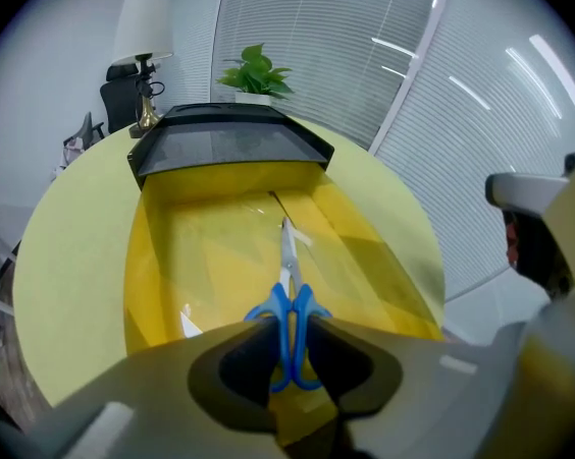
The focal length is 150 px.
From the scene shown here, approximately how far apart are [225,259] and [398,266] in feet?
0.516

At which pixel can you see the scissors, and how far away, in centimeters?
(290, 286), 13.5 centimeters

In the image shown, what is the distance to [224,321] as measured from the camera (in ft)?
0.328

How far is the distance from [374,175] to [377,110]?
0.401 m

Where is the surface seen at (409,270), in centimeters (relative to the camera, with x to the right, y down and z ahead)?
(17.6, 5.7, 18.3)

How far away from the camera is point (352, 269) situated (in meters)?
0.154

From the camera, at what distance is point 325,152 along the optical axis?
177 millimetres

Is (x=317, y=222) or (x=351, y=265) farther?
(x=317, y=222)

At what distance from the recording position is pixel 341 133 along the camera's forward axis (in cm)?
64.9

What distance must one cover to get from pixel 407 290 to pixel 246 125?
0.298 m

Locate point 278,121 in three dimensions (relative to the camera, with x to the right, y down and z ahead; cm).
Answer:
(-1.5, -19.0, 24.1)

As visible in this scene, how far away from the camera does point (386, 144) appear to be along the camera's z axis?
57.0 cm

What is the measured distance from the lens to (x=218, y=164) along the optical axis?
0.427ft

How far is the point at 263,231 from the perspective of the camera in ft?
0.528

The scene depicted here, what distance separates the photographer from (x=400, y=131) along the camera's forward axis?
50.8 cm

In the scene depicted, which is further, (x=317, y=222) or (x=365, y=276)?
(x=317, y=222)

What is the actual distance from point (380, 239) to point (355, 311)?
0.073 m

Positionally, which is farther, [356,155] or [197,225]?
[356,155]
